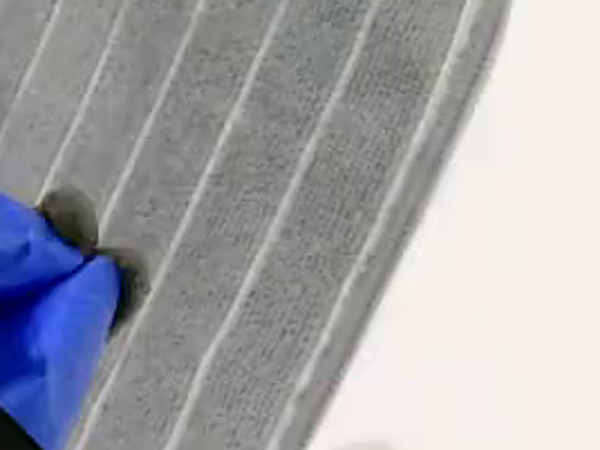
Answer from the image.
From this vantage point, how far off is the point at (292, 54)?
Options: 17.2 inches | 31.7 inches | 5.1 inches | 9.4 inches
9.4 inches

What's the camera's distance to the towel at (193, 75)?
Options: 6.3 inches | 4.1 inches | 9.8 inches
9.8 inches

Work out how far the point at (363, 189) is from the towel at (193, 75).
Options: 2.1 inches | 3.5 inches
2.1 inches

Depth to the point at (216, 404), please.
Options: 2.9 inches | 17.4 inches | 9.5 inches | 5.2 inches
9.5 inches

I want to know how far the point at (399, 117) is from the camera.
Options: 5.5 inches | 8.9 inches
8.9 inches

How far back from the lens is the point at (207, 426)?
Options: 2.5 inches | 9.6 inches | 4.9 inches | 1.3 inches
9.6 inches

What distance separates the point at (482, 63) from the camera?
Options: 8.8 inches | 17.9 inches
8.8 inches

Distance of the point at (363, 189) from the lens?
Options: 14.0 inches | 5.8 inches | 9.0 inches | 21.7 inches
9.0 inches

